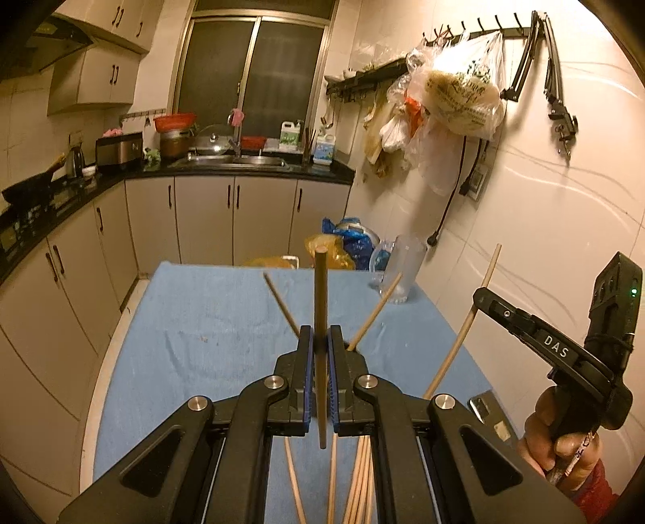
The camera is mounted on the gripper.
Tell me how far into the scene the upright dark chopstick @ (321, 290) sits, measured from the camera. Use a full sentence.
The upright dark chopstick @ (321, 290) sits 10.8 centimetres from the camera.
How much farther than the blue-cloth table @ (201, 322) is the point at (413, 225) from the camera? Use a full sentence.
Relative to the camera, the point at (413, 225) is deeper than the blue-cloth table @ (201, 322) by 48.5 centimetres.
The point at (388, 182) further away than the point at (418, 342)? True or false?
True
